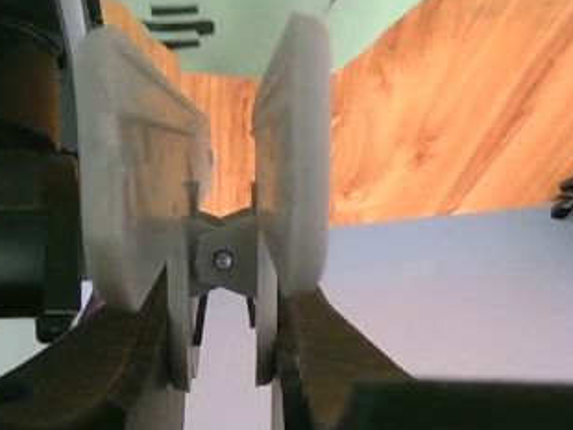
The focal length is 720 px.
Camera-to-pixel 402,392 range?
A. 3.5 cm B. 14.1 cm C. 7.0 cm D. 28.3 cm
A
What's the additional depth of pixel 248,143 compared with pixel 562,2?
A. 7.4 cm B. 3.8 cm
A
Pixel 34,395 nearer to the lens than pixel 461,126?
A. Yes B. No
A
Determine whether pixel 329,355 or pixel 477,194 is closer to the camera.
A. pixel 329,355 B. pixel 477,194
A
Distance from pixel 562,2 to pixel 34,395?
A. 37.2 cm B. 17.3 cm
A
